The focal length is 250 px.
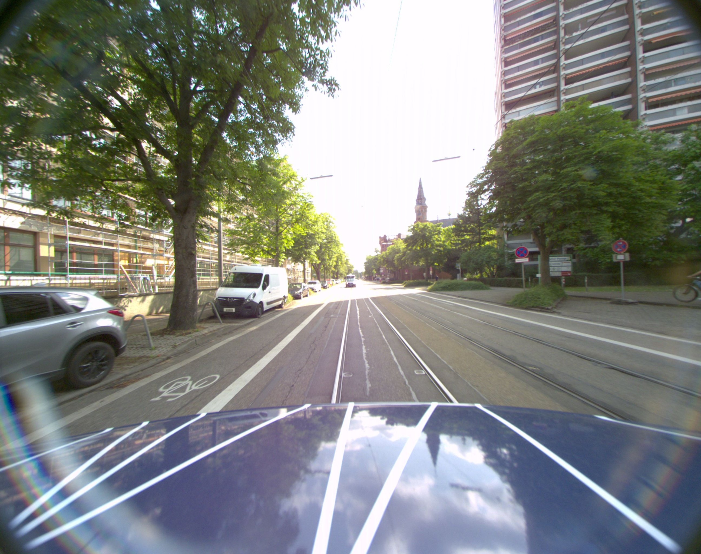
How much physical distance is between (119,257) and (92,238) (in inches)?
96.6

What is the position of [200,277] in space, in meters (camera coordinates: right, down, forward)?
(-17.90, -0.31, 29.06)

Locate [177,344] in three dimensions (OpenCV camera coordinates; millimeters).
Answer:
(-4639, 1723, 6532)

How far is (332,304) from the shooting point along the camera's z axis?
623 inches

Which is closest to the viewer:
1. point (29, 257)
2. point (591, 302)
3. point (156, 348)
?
point (156, 348)

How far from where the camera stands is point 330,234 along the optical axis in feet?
121

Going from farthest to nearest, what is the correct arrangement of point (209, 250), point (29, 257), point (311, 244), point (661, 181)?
1. point (209, 250)
2. point (311, 244)
3. point (29, 257)
4. point (661, 181)

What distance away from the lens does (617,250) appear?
1964 centimetres

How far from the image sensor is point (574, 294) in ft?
41.6

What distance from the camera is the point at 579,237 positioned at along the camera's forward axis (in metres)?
12.7

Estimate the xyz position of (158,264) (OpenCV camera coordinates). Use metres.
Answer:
(-18.30, -1.43, 23.31)

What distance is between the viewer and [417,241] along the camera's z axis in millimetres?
39405

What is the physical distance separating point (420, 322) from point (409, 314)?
2024 millimetres

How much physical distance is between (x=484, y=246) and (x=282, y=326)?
35.7 meters

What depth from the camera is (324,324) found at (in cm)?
926

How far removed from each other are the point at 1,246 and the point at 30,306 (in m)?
16.9

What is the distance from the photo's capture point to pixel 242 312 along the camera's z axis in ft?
33.7

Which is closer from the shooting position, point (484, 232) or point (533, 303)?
point (533, 303)

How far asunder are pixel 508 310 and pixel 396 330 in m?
7.50

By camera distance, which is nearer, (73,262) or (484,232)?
(73,262)

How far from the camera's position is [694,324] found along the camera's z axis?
7556 mm

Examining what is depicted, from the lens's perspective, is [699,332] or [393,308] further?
[393,308]

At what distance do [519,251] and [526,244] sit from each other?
11.9 feet
